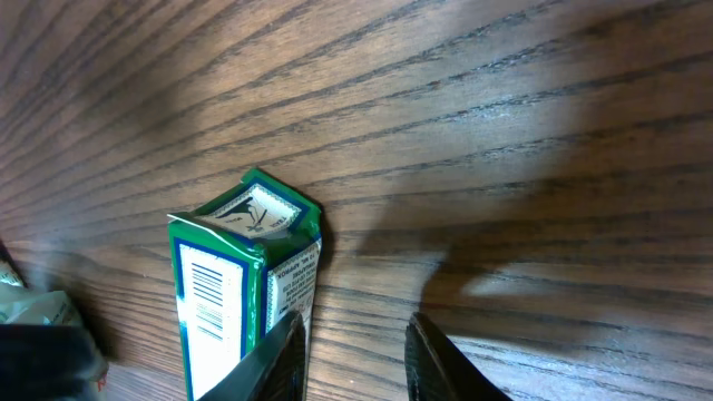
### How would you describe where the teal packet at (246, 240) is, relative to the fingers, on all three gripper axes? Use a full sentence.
The fingertips will meet the teal packet after a gripper-frame move of 1.0 inches left, 1.1 inches up and 0.0 inches back.

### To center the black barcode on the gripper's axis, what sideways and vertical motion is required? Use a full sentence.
For a straight-on approach to the black barcode, shift the end effector 1.4 inches left and 0.7 inches up.

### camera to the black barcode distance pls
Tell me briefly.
The black barcode sits 3.4 inches from the camera.

